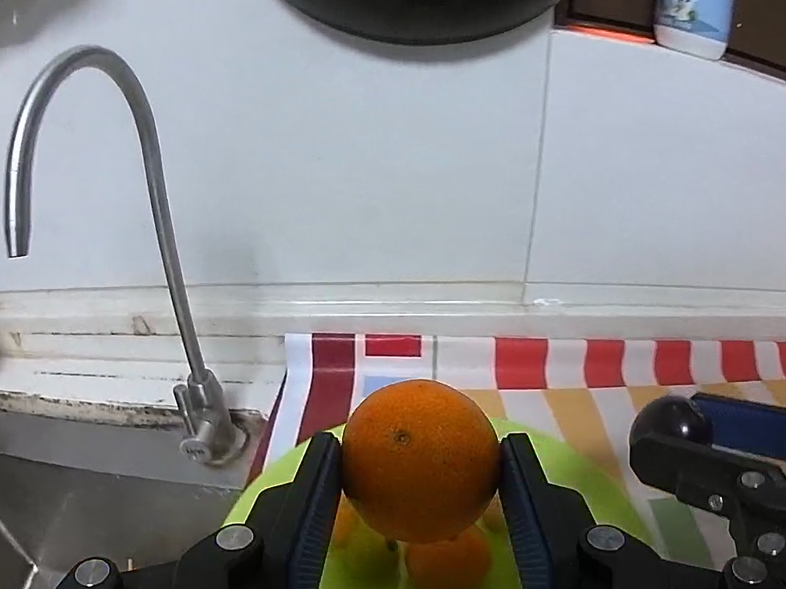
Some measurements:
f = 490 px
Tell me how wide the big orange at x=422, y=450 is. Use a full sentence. The big orange at x=422, y=450 measures 1.4 in across.
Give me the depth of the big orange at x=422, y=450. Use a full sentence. The camera sees the big orange at x=422, y=450 at a depth of 4.2 in.
